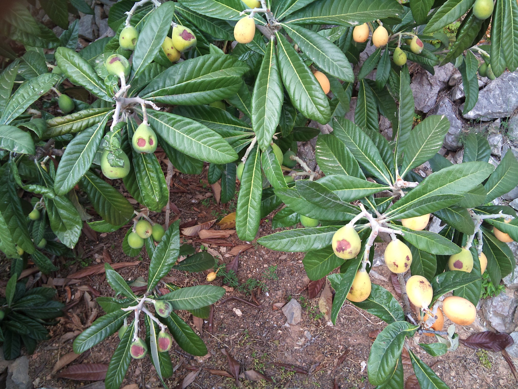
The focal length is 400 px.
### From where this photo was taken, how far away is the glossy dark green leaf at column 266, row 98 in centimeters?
56.5 cm.

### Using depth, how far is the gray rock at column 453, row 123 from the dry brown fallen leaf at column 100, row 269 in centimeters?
110.4 cm.

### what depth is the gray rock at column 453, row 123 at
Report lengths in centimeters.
116.7 cm.

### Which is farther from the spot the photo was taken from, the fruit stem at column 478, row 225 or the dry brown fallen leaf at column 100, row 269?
The dry brown fallen leaf.

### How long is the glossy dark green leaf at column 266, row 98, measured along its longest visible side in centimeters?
15.5 cm.

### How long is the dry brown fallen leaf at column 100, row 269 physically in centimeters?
21.5 cm.

